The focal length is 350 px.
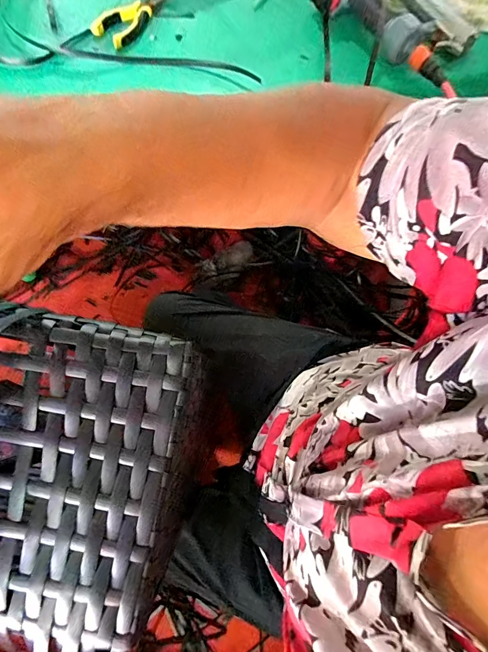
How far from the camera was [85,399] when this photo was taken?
0.20 m

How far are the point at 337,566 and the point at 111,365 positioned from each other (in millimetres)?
195

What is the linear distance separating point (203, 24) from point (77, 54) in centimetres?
21.4

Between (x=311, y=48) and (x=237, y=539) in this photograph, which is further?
(x=311, y=48)

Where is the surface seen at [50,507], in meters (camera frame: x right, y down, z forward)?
(-0.115, 0.110, 0.194)

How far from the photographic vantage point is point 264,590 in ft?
1.18

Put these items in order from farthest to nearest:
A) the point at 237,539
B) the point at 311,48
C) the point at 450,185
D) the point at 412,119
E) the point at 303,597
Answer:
the point at 311,48 > the point at 237,539 > the point at 303,597 > the point at 412,119 > the point at 450,185

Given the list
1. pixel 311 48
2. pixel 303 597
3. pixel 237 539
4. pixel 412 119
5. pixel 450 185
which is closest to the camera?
pixel 450 185

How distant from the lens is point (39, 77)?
637 mm

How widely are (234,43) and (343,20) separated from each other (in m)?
0.17

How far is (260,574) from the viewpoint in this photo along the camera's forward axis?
0.37 meters

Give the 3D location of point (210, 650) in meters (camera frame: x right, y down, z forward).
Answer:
(-0.075, 0.712, 0.679)

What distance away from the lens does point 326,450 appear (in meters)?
0.31

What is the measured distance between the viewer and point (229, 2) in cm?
67.3

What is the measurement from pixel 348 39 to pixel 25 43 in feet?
1.72

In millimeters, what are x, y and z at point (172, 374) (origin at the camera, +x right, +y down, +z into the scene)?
(-44, 33, 209)

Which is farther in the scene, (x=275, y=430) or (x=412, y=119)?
(x=275, y=430)

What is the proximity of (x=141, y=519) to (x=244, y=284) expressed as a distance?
33.30 inches

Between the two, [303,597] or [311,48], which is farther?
[311,48]

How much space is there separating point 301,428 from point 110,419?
24.1cm

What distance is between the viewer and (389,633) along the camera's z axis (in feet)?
0.56

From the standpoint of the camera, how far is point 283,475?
36.9 cm

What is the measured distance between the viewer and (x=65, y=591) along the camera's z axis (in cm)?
18.8
